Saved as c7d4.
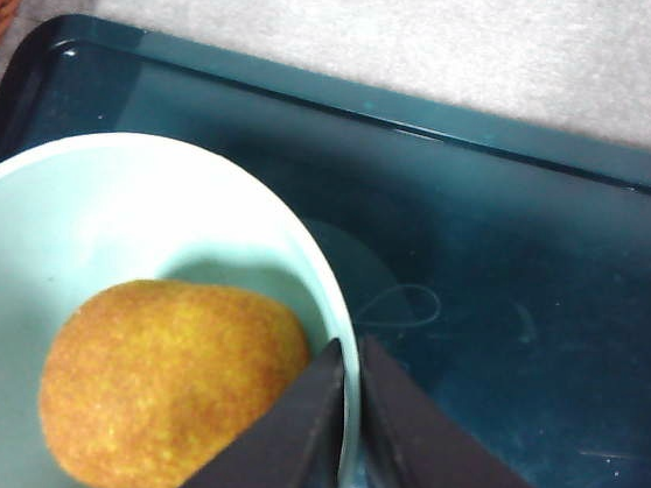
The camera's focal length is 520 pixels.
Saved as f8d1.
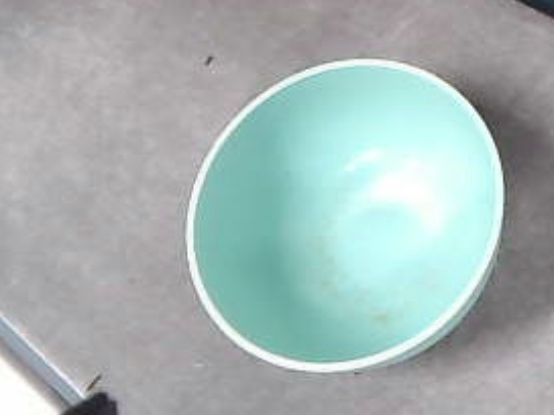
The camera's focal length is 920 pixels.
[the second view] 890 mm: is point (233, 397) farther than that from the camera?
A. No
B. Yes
A.
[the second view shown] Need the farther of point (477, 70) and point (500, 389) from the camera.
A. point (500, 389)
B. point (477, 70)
B.
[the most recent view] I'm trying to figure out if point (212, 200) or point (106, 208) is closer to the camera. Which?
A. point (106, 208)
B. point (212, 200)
B.
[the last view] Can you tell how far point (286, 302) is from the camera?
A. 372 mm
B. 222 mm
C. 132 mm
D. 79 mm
A.
